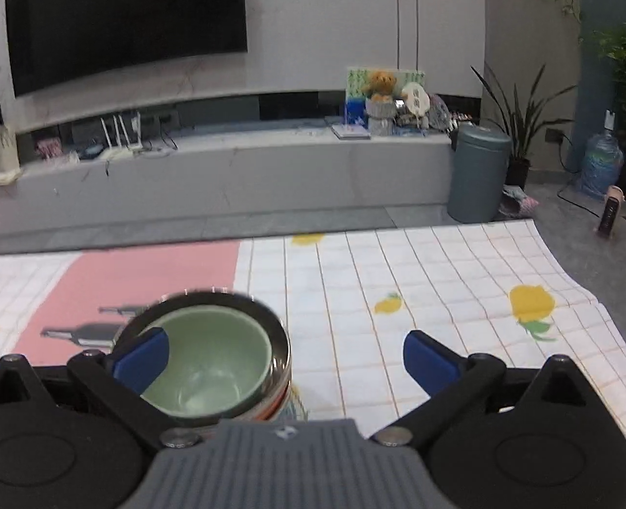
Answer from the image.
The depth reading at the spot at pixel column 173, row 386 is 0.24 m.
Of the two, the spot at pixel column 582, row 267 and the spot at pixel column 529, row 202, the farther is the spot at pixel column 529, row 202.
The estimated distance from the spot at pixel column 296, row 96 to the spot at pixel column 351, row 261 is 1.37 m.
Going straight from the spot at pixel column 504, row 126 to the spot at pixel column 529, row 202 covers 0.51 m.
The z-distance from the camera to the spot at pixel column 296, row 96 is 1.66 m.
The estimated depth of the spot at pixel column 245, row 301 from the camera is 0.27 m.
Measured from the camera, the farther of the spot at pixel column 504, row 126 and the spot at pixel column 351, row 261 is the spot at pixel column 504, row 126.
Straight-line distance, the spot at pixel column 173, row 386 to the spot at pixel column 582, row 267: 1.59 m.
